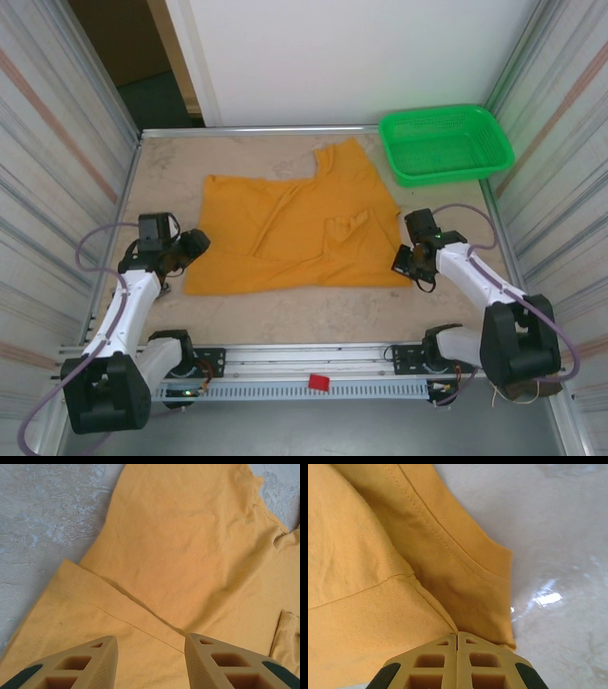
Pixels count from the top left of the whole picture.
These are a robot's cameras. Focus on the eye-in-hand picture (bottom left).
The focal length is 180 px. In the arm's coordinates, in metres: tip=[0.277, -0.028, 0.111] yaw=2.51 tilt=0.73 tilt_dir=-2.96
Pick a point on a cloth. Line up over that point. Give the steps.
Cloth: pixel (187, 548)
Going straight down, the gripper lands at: (97, 615)
Gap right in the picture ≈ 0.113 m
Gap up in the picture ≈ 0.076 m
Picture right, in the arm's axes = (cos(yaw), sin(yaw)) = (cos(2.51), sin(2.51)) = (-0.807, 0.590)
Picture up, in the arm's axes = (-sin(yaw), cos(yaw)) = (-0.590, -0.807)
Move = gap right × picture right + gap up × picture up = 0.113 × (-0.807, 0.590) + 0.076 × (-0.590, -0.807) = (-0.136, 0.005) m
New position = tip + move = (0.277, -0.028) + (-0.136, 0.005) = (0.141, -0.023) m
Distance to move = √((-0.136)² + 0.005²) = 0.136 m
Lined up before the move (within 0.02 m)? 0.136 ≥ 0.02, so no
